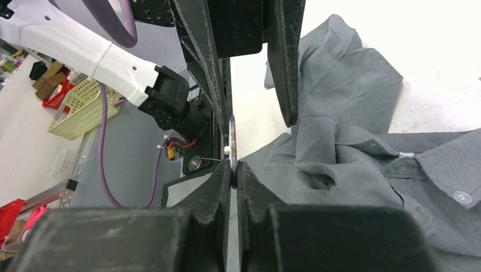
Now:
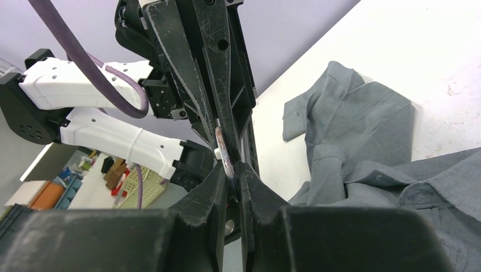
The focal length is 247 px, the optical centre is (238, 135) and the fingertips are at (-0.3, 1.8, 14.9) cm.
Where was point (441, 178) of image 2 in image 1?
[426, 156]
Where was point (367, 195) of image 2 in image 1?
[360, 160]
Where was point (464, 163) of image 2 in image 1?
[446, 146]
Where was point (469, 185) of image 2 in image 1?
[445, 165]
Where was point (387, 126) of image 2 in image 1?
[375, 96]
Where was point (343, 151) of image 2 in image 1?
[336, 113]
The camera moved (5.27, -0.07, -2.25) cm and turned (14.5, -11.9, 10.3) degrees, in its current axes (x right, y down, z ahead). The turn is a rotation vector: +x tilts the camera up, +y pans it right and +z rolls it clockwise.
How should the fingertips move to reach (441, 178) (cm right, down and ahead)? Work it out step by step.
In image 1: (426, 156)
Lens distortion: small
Corrected for the turn = (426, 156) rotated by (-14.5, 11.9, -10.3) degrees = (543, 184)
Parallax in x = 543 - 441 = 102 px
Pixels from centre = 543 - 238 = 305 px
Depth = (focal length * move right - pixels from centre * move ahead) / parallax = (247 * 5.27 - 305 * (-2.25)) / 102 = (1301.69 - (-686.25)) / 102 = 1987.94 / 102 = 19.5 cm
Right of the camera ≈ 16.2 cm
Down from the camera ≈ 3.4 cm
From the fingertips = (right, down, depth) - fingertips = (16.2, 3.4, 19.5) - (-0.3, 1.8, 14.9) = (16.5, 1.6, 4.6) cm
Is that point where the fingertips would close? no
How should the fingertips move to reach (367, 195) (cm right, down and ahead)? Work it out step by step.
In image 1: (360, 160)
Lens distortion: small
Corrected for the turn = (360, 160) rotated by (-14.5, 11.9, -10.3) degrees = (451, 202)
Parallax in x = 451 - 367 = 84 px
Pixels from centre = 451 - 238 = 213 px
Depth = (focal length * move right - pixels from centre * move ahead) / parallax = (247 * 5.27 - 213 * (-2.25)) / 84 = (1301.69 - (-479.25)) / 84 = 1780.94 / 84 = 21.2 cm
Right of the camera = (x - centre x) * depth / focal length = (367 - 238) * 21.2 / 247 = 11.1 cm
Down from the camera = (y - centre y) * depth / focal length = (195 - 135) * 21.2 / 247 = 5.1 cm
From the fingertips = (right, down, depth) - fingertips = (11.1, 5.1, 21.2) - (-0.3, 1.8, 14.9) = (11.4, 3.3, 6.3) cm
Is that point where the fingertips would close? no
